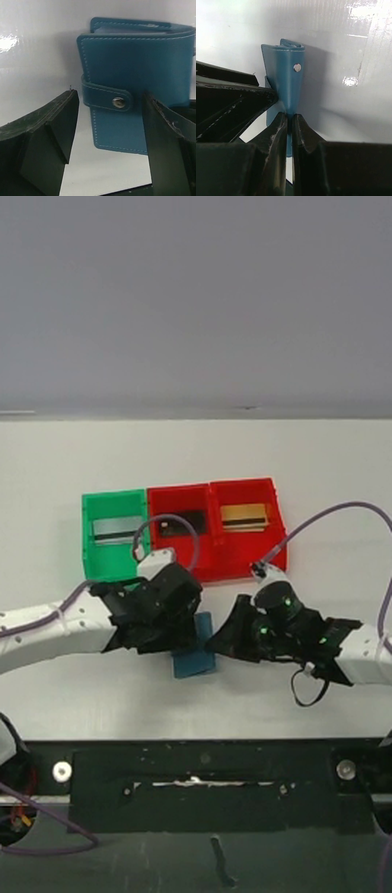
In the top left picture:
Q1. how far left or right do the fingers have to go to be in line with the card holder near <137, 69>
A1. My estimate is 1.9 centimeters to the right.

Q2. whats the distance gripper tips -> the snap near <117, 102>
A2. Around 0.9 centimeters, I'd say.

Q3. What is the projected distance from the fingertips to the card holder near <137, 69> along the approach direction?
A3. Estimated 0.8 centimeters.

